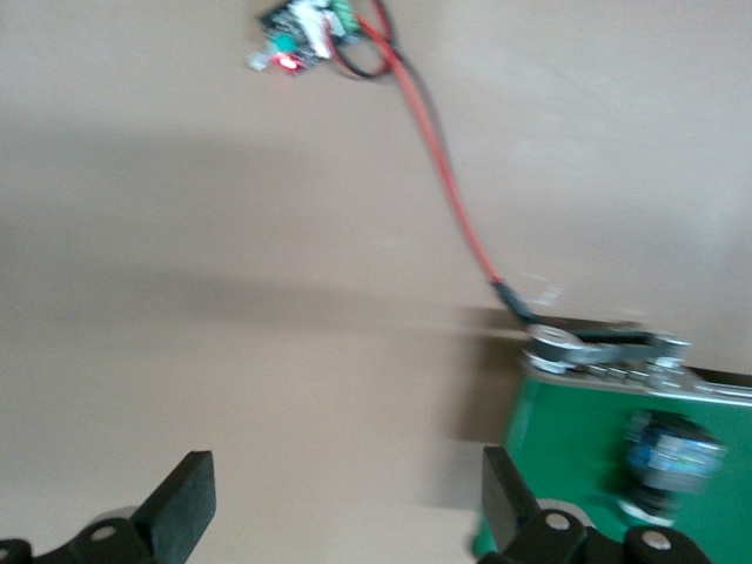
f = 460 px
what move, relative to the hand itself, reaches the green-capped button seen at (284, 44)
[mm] left: 43 mm, up: 191 mm and forward: 108 mm
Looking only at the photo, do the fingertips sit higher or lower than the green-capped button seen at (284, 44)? lower
